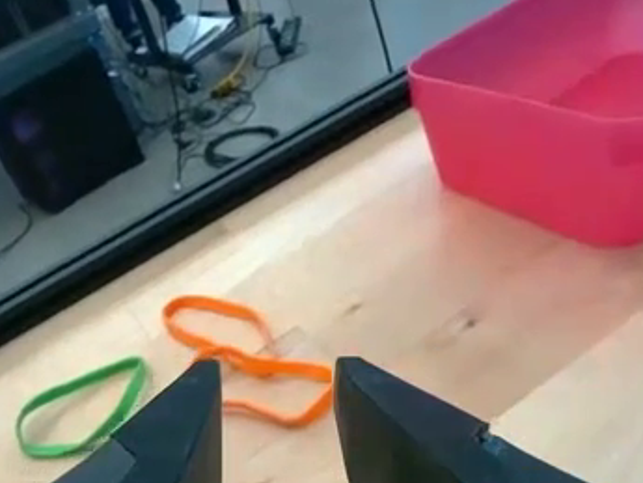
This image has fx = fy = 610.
The camera is separated from the surface at 118,43 by 2628 millimeters.
Comparing the surface at 183,241 with the surface at 88,107, the object at greater depth is the surface at 88,107.
Out of the surface at 133,211 and the surface at 338,222, closest to the camera is the surface at 338,222.
Between the surface at 259,235 and the surface at 396,289, the lens is nearest to the surface at 396,289.
A straight line from the surface at 396,289 to the surface at 338,222 would be 66 millimeters long.
